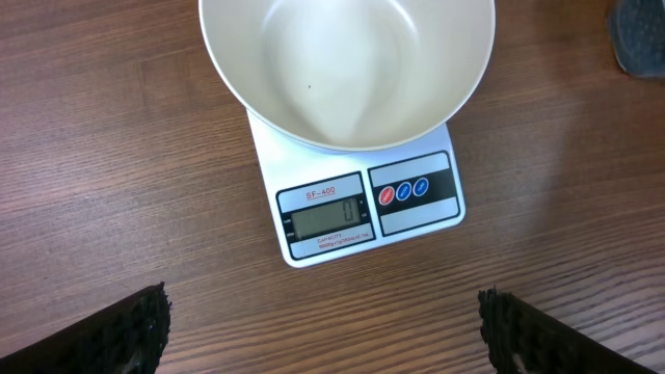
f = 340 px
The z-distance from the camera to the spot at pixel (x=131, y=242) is 26.4 cm.
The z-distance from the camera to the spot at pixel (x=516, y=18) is 31.0 cm.
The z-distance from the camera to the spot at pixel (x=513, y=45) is 30.7 cm.
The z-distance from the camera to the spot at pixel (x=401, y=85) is 25.1 cm.
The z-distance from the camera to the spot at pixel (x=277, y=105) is 23.6 cm.
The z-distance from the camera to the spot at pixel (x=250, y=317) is 26.9 cm.
